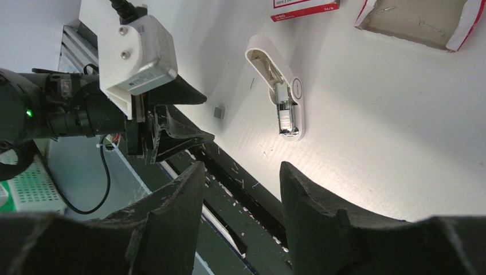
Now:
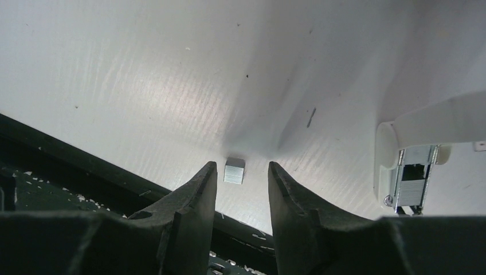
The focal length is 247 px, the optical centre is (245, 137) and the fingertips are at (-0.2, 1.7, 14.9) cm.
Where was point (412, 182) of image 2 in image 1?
[284, 111]
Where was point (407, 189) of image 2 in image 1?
[283, 116]
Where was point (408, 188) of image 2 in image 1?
[283, 115]
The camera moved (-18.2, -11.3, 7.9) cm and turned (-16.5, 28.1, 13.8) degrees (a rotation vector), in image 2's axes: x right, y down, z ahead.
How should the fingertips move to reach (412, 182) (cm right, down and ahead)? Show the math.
In image 1: (284, 111)
Lens distortion: small
With the camera's turn undone = (284, 111) rotated by (16.5, -28.1, -13.8) degrees = (139, 36)
Disparity in x = 139 - 412 = -273 px
Pixels from centre = 139 - 245 = -106 px
Depth = (focal length * move right - pixels from centre * move ahead) / disparity = (247 * (-18.2) - (-106) * 7.9) / (-273) = (-4495.4 - (-837.4)) / (-273) = -3658 / (-273) = 13.4 cm
Right of the camera ≈ 9.2 cm
Down from the camera ≈ 2.5 cm
Offset = (right, down, depth) - fingertips = (9.2, 2.5, 13.4) - (-0.2, 1.7, 14.9) = (9.4, 0.8, -1.5) cm
Between the fingers? no
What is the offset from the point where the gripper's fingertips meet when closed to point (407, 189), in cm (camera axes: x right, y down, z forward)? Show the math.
In image 1: (283, 116)
Lens distortion: small
With the camera's turn undone = (283, 116) rotated by (16.5, -28.1, -13.8) degrees = (140, 42)
Disparity in x = 140 - 407 = -267 px
Pixels from centre = 140 - 245 = -105 px
Depth = (focal length * move right - pixels from centre * move ahead) / disparity = (247 * (-18.2) - (-105) * 7.9) / (-267) = (-4495.4 - (-829.5)) / (-267) = -3665.9 / (-267) = 13.7 cm
Right of the camera = (x - centre x) * depth / focal length = (407 - 245) * 13.7 / 247 = 9.0 cm
Down from the camera = (y - centre y) * depth / focal length = (189 - 137) * 13.7 / 247 = 2.9 cm
Offset = (right, down, depth) - fingertips = (9.0, 2.9, 13.7) - (-0.2, 1.7, 14.9) = (9.2, 1.2, -1.2) cm
Between the fingers? no
